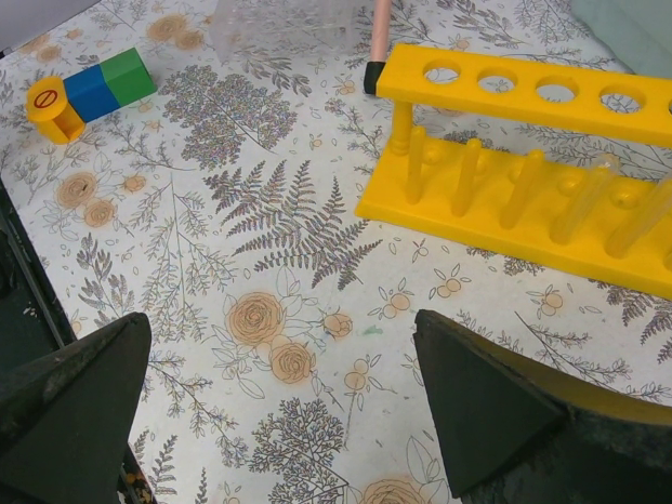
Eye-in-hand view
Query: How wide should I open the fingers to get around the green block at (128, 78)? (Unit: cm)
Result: 3.9 cm
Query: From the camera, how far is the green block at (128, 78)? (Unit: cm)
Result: 43.6 cm
